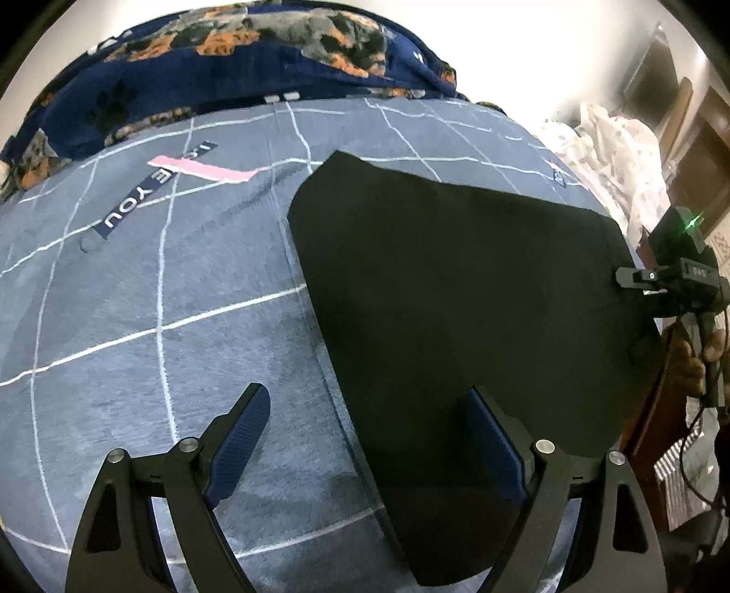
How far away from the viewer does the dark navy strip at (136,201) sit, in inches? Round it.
7 in.

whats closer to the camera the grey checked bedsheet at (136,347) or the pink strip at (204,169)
The grey checked bedsheet.

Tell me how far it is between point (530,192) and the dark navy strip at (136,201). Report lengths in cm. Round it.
45 cm.

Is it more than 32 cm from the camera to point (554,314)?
Nope.

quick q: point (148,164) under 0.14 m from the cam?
Nope.

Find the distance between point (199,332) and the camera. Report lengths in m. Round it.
0.14 m.

